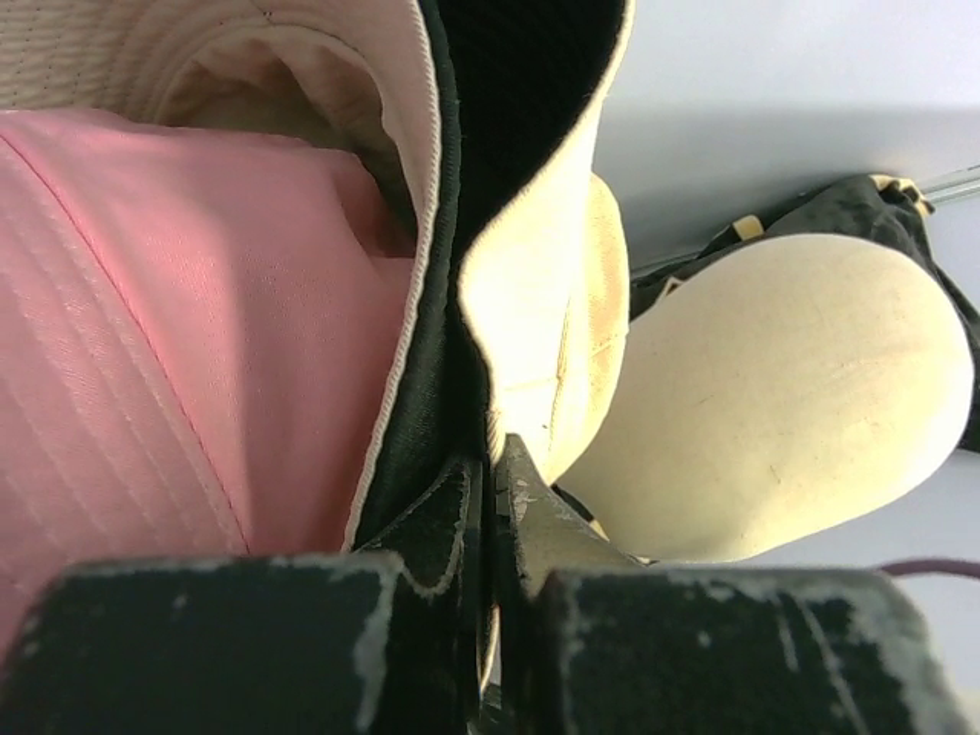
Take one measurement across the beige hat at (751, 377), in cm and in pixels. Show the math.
Real span: about 16.3 cm
Endpoints: (709, 268), (810, 531)
Span in the image = sqrt((810 - 709)^2 + (531 - 268)^2) = 282 px
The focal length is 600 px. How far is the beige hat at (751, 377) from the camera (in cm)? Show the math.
Distance from the camera = focal length * real span / span in the image = 600 * 16.3 / 282 = 34.7 cm
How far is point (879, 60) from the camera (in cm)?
63.1
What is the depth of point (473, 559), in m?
0.074
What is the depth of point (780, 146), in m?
0.748
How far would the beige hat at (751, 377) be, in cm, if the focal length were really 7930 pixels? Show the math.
Distance from the camera = focal length * real span / span in the image = 7930 * 16.3 / 282 = 458.4 cm
